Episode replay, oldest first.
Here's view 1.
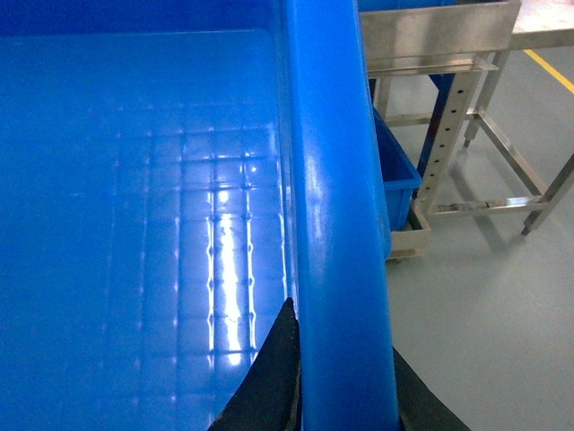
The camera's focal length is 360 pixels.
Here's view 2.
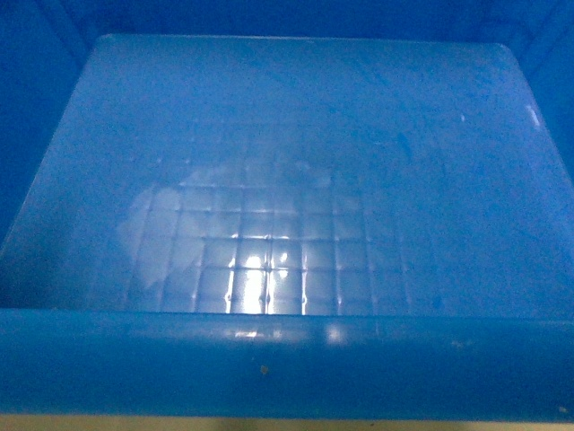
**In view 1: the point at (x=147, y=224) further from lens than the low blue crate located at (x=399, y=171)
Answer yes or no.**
No

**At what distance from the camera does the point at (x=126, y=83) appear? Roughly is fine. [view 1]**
It's about 26 cm away.

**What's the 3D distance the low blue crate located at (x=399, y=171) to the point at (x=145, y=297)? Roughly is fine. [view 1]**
Approximately 86 cm.

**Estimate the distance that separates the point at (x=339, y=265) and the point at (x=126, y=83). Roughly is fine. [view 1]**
~26 cm

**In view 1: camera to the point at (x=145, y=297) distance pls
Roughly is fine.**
It's 22 cm away.

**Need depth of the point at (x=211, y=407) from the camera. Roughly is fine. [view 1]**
20 cm, roughly.

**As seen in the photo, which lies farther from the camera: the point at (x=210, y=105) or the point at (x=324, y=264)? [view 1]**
The point at (x=210, y=105), I'd say.

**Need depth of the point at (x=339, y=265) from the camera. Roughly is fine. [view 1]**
Looks like 7 cm.

